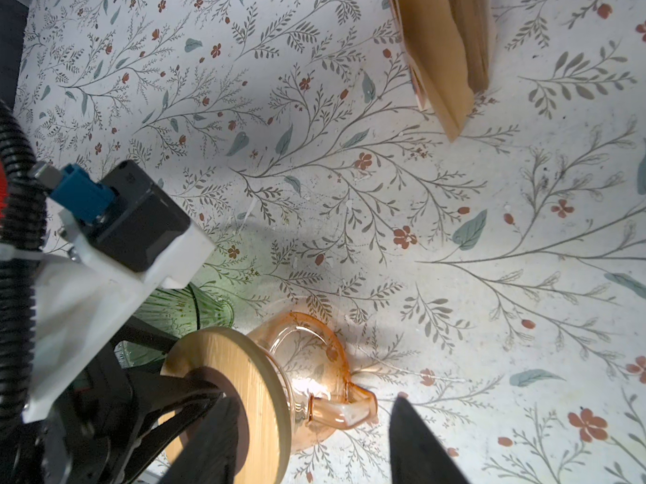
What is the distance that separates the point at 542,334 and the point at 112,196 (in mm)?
267

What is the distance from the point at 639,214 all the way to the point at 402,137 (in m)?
0.167

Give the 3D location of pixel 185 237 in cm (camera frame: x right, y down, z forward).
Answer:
(-6.0, -0.2, 13.6)

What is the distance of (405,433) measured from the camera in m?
0.079

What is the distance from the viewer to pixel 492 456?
23.0 cm

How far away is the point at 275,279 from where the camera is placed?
0.315 metres

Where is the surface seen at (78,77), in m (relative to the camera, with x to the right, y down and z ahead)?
(-0.401, -0.253, 0.500)

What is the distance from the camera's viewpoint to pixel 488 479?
0.229 m

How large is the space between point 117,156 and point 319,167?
0.320 m

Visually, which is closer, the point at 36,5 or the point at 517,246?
the point at 517,246

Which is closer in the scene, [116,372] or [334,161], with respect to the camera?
[116,372]

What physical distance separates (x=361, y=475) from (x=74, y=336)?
0.788 feet

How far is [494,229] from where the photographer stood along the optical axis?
24.3cm

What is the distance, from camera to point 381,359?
0.876ft

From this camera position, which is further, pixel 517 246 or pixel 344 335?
pixel 344 335

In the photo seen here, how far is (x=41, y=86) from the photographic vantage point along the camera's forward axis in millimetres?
550

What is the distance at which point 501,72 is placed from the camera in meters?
0.250

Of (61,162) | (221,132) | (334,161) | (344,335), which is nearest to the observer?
(344,335)

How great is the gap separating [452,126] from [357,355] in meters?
0.190

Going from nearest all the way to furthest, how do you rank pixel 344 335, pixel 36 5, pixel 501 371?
pixel 501 371
pixel 344 335
pixel 36 5

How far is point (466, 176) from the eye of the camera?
0.833 ft

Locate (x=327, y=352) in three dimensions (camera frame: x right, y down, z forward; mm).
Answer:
(3, 92, 286)

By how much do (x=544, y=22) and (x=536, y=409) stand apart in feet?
0.869
